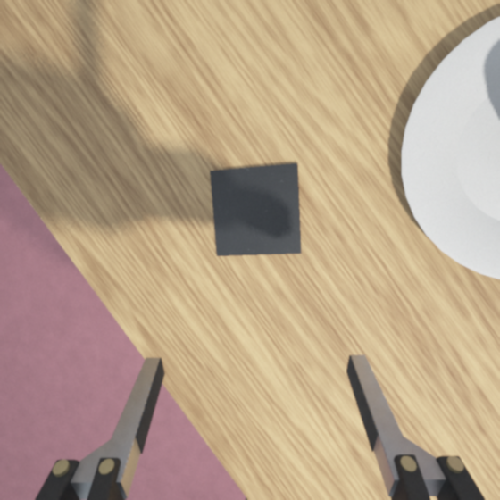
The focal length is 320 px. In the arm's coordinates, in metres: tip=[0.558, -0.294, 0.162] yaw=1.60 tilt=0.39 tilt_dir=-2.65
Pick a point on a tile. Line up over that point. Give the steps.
Tile: at (256, 210)
Where the gripper would land: (278, 295)
Error right in the picture ≈ -0.016 m
Error up in the picture ≈ 0.067 m
Picture right, in the arm's axes = (cos(yaw), sin(yaw)) = (cos(1.60), sin(1.60)) = (-0.029, 1.000)
Picture up, in the arm's axes = (-sin(yaw), cos(yaw)) = (-1.000, -0.029)
Move = error right * picture right + error up * picture up = -0.016 * (-0.029, 1.000) + 0.067 * (-1.000, -0.029) = (-0.067, -0.018) m
Goal = tip + move = (0.558, -0.294) + (-0.067, -0.018) = (0.491, -0.312) m
Distance to move = sqrt((-0.067)^2 + (-0.018)^2) = 0.069 m
Lined up before moving (within 0.02 m)? 0.069 >= 0.02, so no
